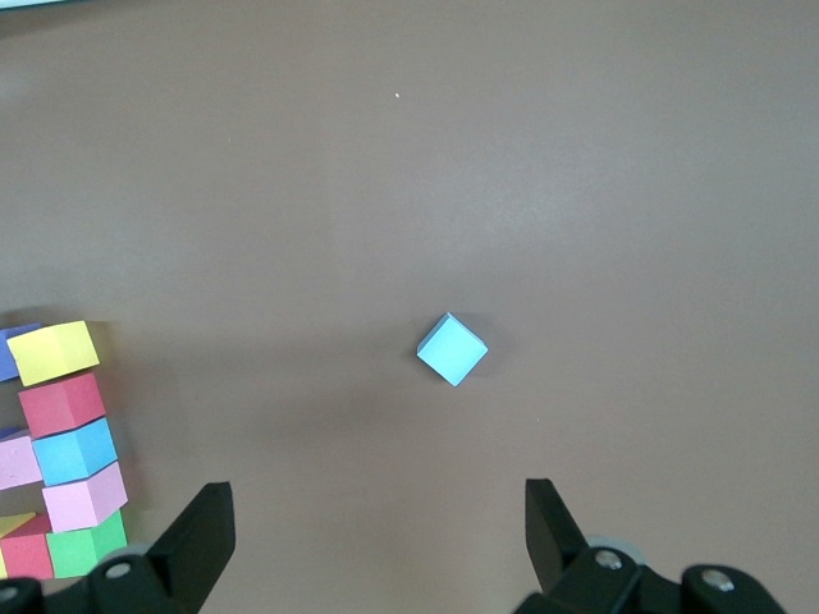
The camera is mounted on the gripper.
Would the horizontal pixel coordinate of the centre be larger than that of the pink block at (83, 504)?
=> yes
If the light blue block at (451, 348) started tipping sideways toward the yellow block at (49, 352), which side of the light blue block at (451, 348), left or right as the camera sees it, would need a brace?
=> left
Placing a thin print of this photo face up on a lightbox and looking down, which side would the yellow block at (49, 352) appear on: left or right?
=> left
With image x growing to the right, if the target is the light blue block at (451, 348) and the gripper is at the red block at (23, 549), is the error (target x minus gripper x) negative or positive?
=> positive
